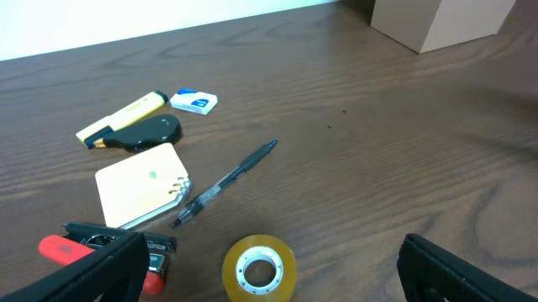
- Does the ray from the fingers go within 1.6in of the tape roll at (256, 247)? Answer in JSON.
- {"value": false}
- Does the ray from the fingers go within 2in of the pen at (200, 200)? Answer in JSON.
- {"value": false}
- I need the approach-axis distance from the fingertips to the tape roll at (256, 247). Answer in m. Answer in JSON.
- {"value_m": 0.088}
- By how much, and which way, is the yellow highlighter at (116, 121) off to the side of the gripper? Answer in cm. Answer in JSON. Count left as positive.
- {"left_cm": 18.9}
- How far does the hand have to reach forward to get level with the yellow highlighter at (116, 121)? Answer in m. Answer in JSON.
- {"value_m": 0.242}
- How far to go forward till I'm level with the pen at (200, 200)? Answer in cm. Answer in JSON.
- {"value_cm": 14.1}
